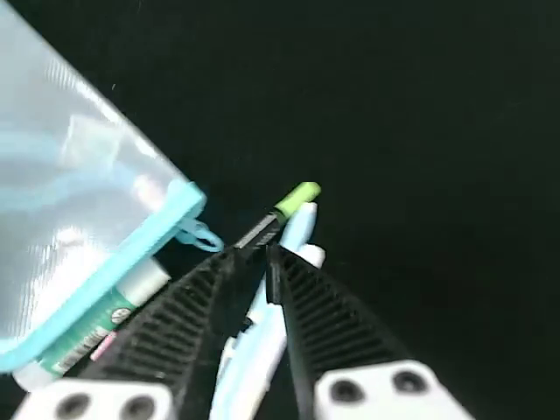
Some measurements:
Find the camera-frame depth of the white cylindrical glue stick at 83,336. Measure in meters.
0.192 m
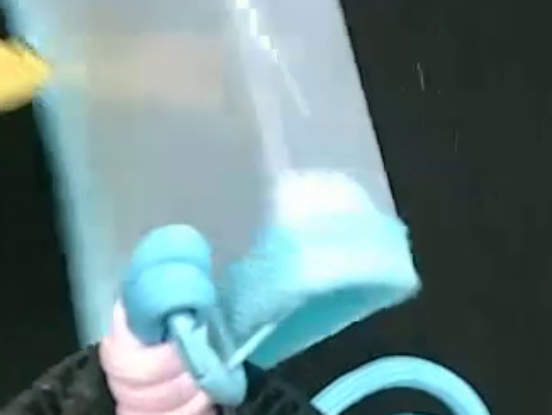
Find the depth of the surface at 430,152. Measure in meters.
0.324 m
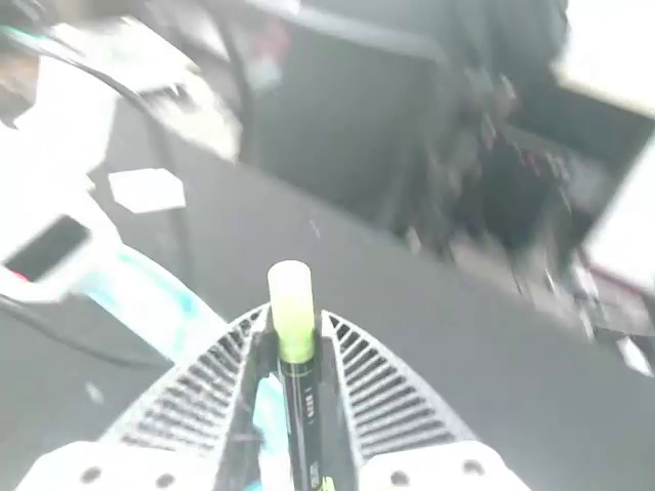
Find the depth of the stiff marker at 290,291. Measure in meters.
0.120 m
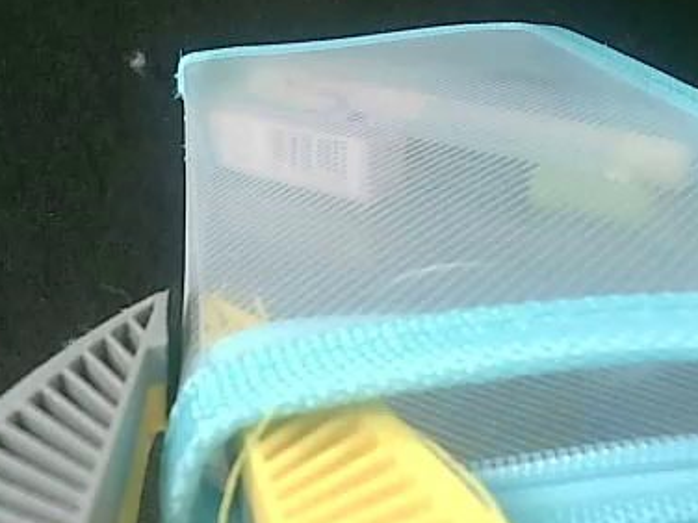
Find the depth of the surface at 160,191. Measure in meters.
0.229 m
